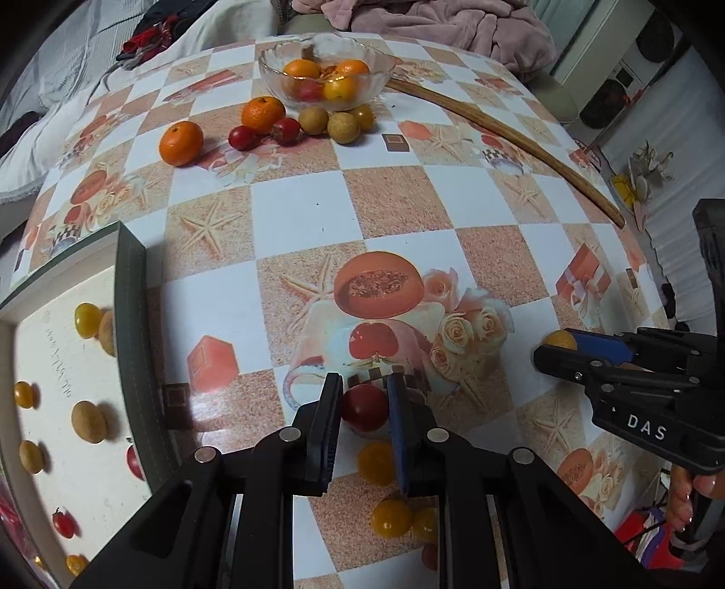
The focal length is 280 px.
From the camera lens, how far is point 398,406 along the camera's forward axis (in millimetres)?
96

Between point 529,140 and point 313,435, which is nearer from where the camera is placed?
point 313,435

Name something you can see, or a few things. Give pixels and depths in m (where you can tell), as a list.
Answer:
- long curved wooden stick [507, 135]: 0.234 m
- red cherry tomato [364, 406]: 0.110 m
- glass bowl [271, 69]

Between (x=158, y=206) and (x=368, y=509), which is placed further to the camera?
(x=158, y=206)

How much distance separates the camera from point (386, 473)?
11.4 centimetres

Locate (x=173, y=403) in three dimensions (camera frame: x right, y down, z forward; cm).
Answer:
(-10.5, 5.1, 12.1)

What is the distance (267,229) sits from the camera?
0.527 ft

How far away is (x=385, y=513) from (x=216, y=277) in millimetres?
156

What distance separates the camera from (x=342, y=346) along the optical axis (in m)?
0.15

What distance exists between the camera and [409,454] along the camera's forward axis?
2.89 inches

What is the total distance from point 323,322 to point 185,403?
0.296 ft

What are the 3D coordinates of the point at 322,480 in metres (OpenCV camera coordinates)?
(-0.012, 0.047, 0.066)

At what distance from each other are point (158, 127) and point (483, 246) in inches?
12.85

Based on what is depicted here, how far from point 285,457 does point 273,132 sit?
20.8 centimetres

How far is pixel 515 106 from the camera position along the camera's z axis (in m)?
0.28

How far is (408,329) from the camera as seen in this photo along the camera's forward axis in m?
0.15

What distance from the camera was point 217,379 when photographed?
0.13m
